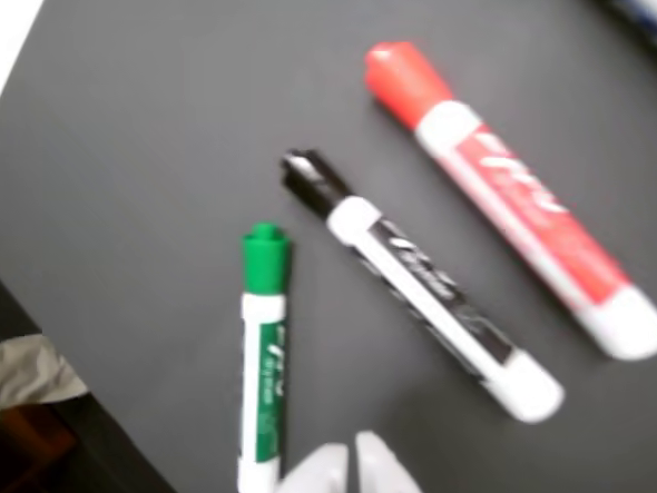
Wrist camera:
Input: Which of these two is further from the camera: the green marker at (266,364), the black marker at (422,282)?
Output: The green marker.
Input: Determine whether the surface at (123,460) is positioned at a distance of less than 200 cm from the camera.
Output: Yes.
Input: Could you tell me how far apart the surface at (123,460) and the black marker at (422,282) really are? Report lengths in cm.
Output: 141.8 cm.
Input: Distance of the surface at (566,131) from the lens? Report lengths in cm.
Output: 13.7 cm.
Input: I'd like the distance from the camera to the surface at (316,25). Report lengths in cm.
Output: 15.8 cm.
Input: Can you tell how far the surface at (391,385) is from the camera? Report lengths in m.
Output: 0.172 m.
